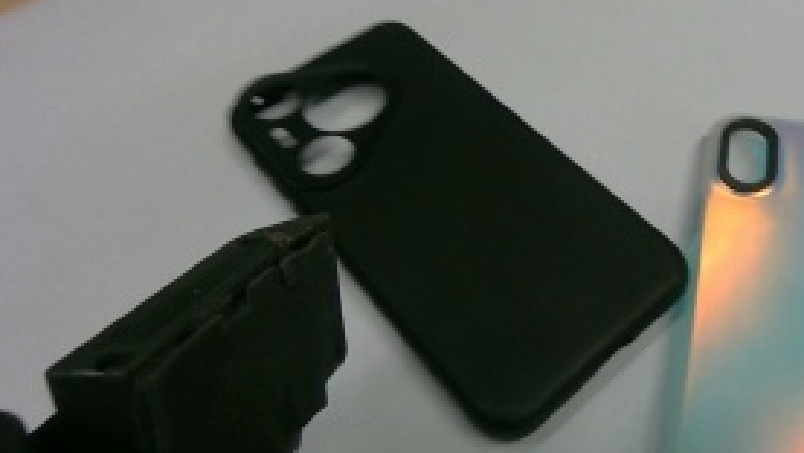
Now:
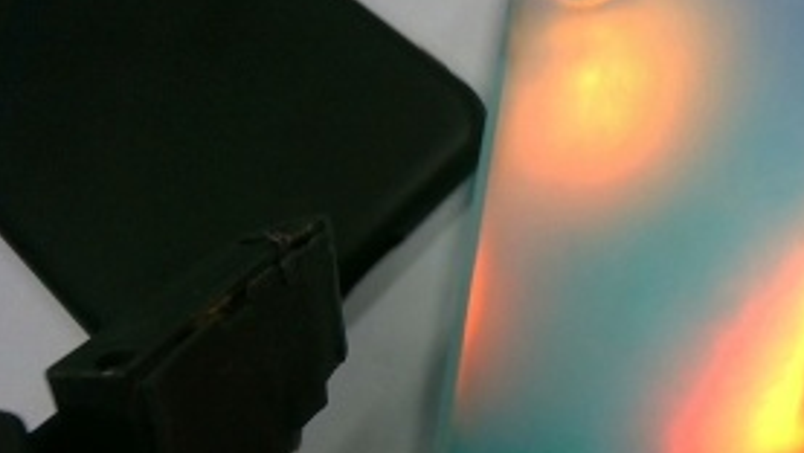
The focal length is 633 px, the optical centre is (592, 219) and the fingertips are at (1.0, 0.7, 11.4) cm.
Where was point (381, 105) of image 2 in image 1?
[623, 253]
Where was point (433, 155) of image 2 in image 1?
[657, 287]
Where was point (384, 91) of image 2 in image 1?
[625, 244]
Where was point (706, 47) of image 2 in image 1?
out of view
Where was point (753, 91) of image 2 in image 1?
out of view
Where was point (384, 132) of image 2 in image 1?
[625, 269]
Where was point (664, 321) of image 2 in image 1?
out of view
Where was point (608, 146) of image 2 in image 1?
[767, 293]
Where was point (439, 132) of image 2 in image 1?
[660, 273]
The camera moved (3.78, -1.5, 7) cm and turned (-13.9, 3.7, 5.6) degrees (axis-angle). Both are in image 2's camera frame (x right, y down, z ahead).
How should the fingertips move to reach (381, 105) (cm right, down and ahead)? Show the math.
In image 1: (623, 253)
Lens distortion: small
With the camera's turn undone = (623, 253) rotated by (13.9, -3.7, -5.6) degrees = (578, 97)
Disparity in x = 578 - 381 = 197 px
Pixels from centre = 578 - 592 = -14 px
Depth = (focal length * move right - pixels from centre * move ahead) / disparity = (633 * 3.78 - (-14) * 7) / 197 = (2392.74 - (-98)) / 197 = 2490.74 / 197 = 12.6 cm
Right of the camera = (x - centre x) * depth / focal length = (381 - 592) * 12.6 / 633 = -4.2 cm
Down from the camera = (y - centre y) * depth / focal length = (105 - 219) * 12.6 / 633 = -2.3 cm
Offset = (right, down, depth) - fingertips = (-4.2, -2.3, 12.6) - (1.0, 0.7, 11.4) = (-5.2, -3.0, 1.2) cm
Would the fingertips close on that exact spot? no
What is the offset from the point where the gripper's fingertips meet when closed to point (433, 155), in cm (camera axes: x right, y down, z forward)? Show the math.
In image 1: (657, 287)
Lens distortion: small
With the camera's turn undone = (657, 287) rotated by (13.9, -3.7, -5.6) degrees = (615, 128)
Disparity in x = 615 - 433 = 182 px
Pixels from centre = 615 - 592 = 23 px
Depth = (focal length * move right - pixels from centre * move ahead) / disparity = (633 * 3.78 - 23 * 7) / 182 = (2392.74 - 161) / 182 = 2231.74 / 182 = 12.3 cm
Right of the camera = (x - centre x) * depth / focal length = (433 - 592) * 12.3 / 633 = -3.1 cm
Down from the camera = (y - centre y) * depth / focal length = (155 - 219) * 12.3 / 633 = -1.2 cm
Offset = (right, down, depth) - fingertips = (-3.1, -1.2, 12.3) - (1.0, 0.7, 11.4) = (-4.1, -1.9, 0.9) cm
Would the fingertips close on that exact spot? no
